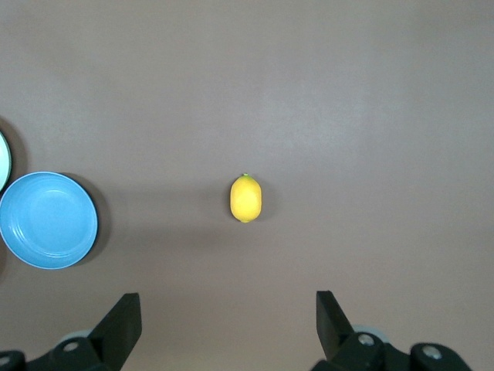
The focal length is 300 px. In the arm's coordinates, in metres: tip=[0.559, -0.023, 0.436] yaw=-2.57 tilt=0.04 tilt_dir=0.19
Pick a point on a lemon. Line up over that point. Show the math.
Lemon: pixel (247, 198)
Going straight down, the gripper lands at: (248, 198)
Error right in the picture ≈ -0.002 m
Error up in the picture ≈ 0.000 m
Picture right, in the arm's axes = (cos(yaw), sin(yaw)) = (cos(-2.57), sin(-2.57)) = (-0.841, -0.541)
Picture up, in the arm's axes = (-sin(yaw), cos(yaw)) = (0.541, -0.841)
Move = error right × picture right + error up × picture up = -0.002 × (-0.841, -0.541) + 0.000 × (0.541, -0.841) = (0.002, 0.001) m
New position = tip + move = (0.559, -0.023) + (0.002, 0.001) = (0.561, -0.022) m
Length of the move = √(0.002² + 0.001²) = 0.002 m
Lined up already (within 0.02 m)? 0.002 < 0.02, so yes
